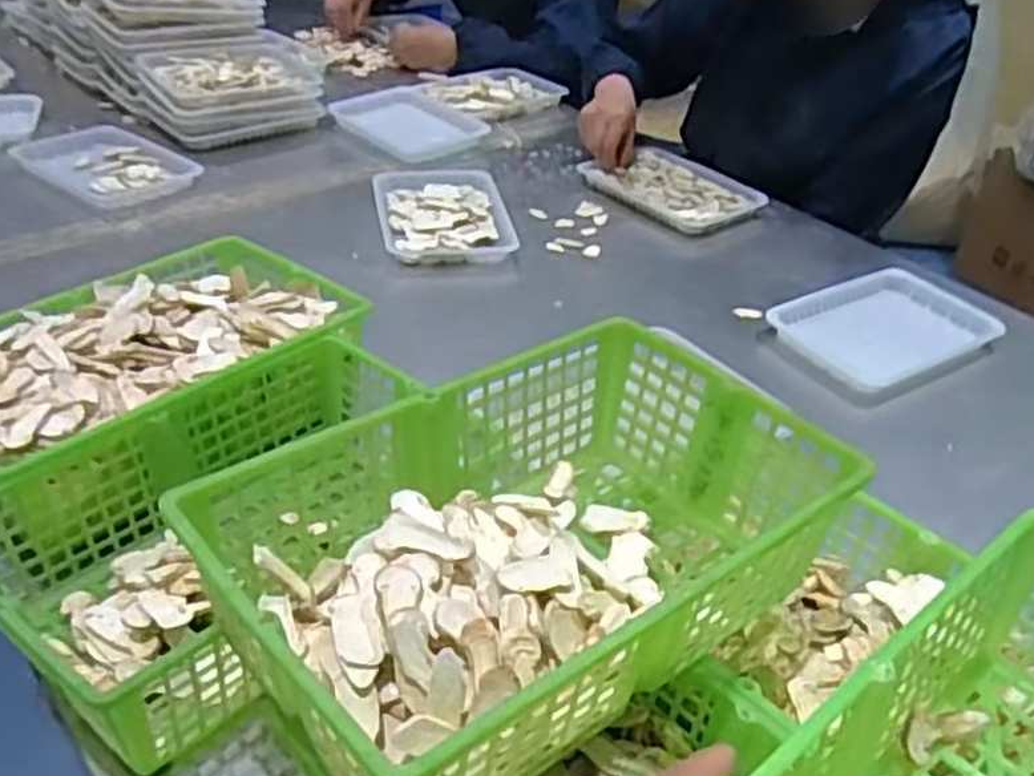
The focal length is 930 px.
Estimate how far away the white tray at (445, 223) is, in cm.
120.3
